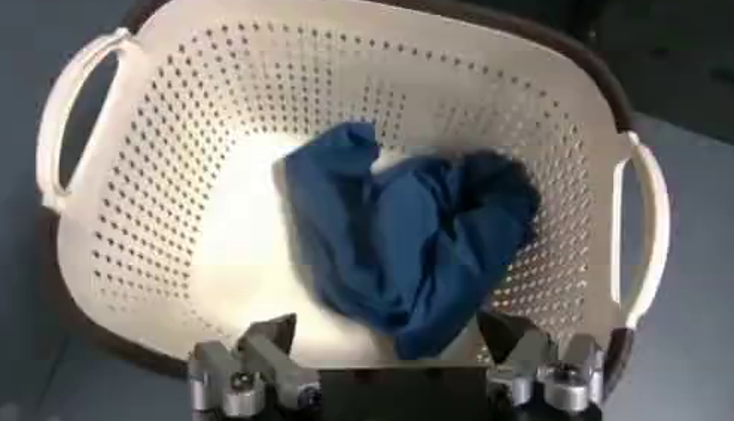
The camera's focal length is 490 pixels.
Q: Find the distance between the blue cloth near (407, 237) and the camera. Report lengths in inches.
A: 18.3 in.
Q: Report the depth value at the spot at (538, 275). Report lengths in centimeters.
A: 43.9 cm.
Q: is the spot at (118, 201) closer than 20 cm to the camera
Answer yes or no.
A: No.
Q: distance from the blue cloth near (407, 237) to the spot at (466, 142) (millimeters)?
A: 133 mm.
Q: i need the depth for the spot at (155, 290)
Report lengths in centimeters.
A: 45.2 cm.
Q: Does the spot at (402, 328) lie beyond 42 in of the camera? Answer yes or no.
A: No.
